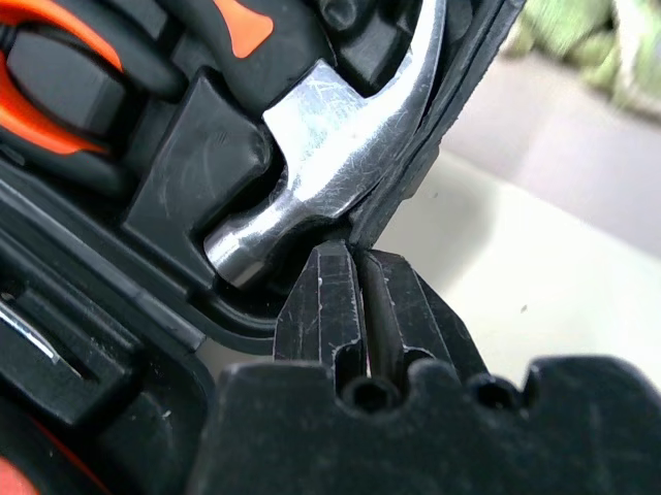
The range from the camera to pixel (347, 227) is 12.3 centimetres.
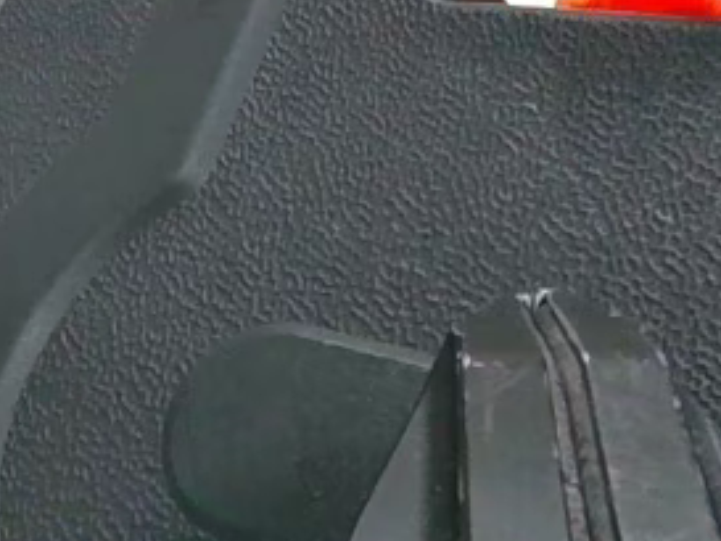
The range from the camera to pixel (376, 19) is 16.5 centimetres.
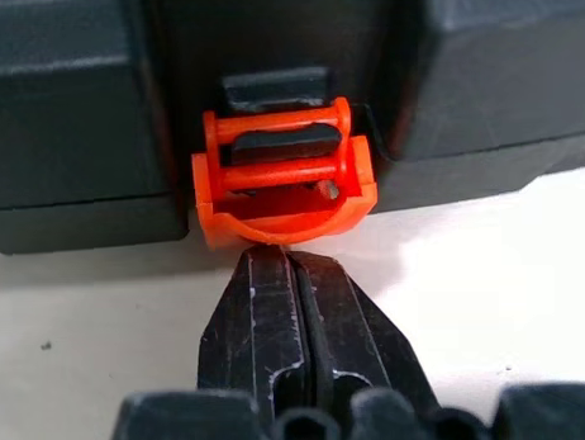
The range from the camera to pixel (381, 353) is 6.9 centimetres.
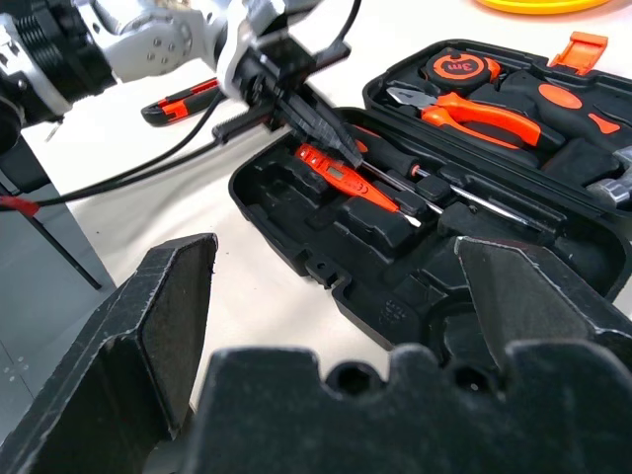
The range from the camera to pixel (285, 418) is 4.2 centimetres.
